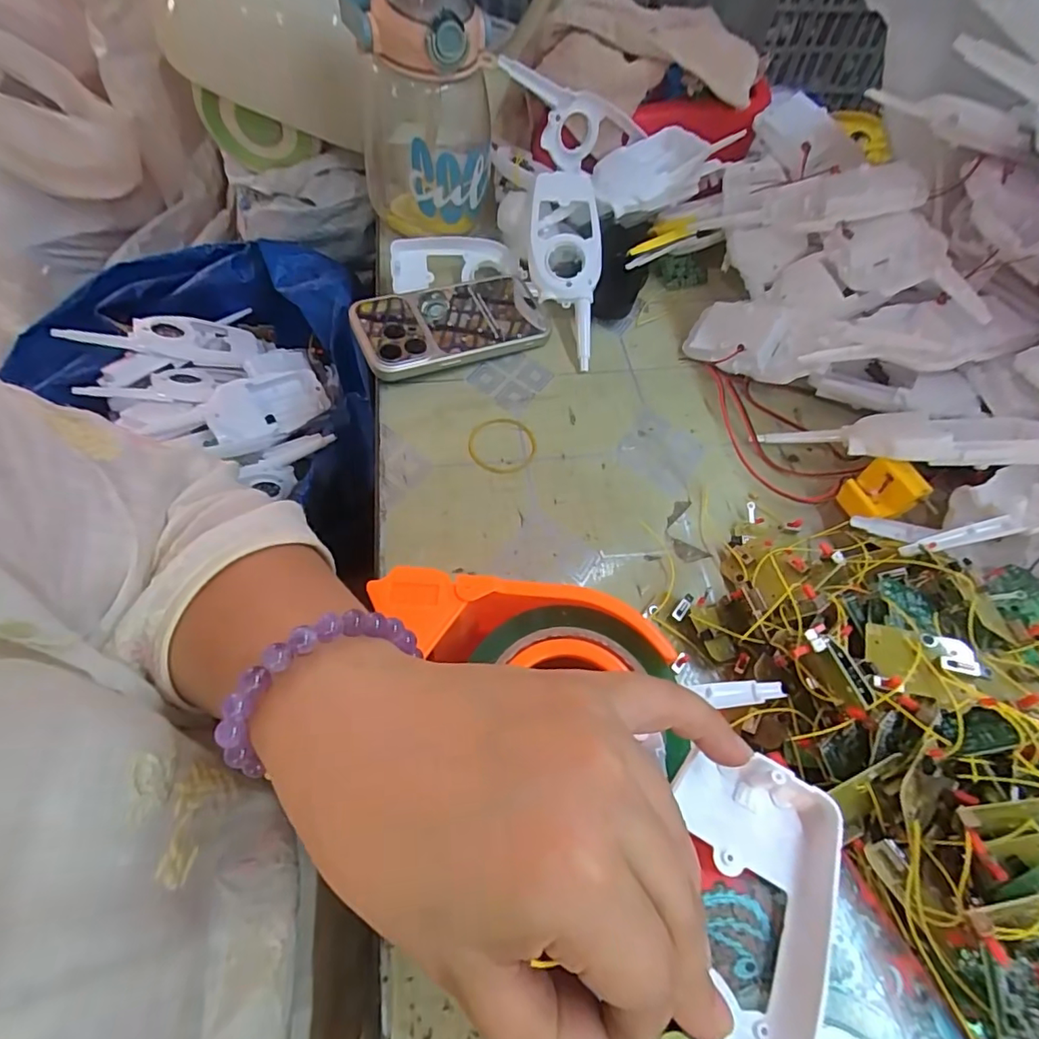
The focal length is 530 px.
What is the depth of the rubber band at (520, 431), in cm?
38.2
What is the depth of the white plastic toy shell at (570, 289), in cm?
43.5
